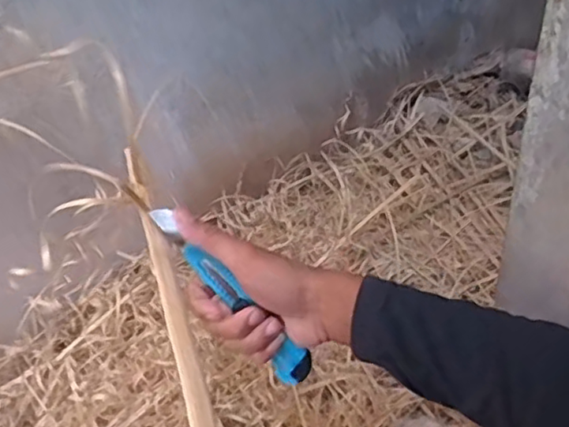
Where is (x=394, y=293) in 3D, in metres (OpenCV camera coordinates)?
(0.078, 0.056, 0.423)

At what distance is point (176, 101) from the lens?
3.006ft

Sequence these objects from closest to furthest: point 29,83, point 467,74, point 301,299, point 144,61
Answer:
point 301,299
point 29,83
point 144,61
point 467,74

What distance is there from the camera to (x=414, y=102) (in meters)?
1.245

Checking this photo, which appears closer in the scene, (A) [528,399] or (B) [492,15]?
(A) [528,399]

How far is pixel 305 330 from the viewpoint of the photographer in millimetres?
449

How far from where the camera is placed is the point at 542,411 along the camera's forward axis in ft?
1.225

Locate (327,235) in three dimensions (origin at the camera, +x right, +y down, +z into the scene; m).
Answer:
(0.072, 0.037, 1.013)

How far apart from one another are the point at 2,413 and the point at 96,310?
18.3 cm

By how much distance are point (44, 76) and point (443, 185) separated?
693mm

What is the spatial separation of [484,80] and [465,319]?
0.992 meters

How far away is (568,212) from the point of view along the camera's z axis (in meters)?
0.398

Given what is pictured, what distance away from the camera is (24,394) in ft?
2.994

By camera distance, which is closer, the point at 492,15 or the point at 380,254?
the point at 380,254

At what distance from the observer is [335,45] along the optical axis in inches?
41.81

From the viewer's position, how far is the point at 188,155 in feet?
3.198

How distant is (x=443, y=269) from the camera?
1.008 meters

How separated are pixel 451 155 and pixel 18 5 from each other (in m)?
0.787

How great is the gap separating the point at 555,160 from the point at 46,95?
621mm

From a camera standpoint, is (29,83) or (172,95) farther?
(172,95)

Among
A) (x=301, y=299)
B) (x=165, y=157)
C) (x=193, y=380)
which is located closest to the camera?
(x=193, y=380)

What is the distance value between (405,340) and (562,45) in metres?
0.213

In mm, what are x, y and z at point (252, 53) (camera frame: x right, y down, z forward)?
(-47, -248, 961)
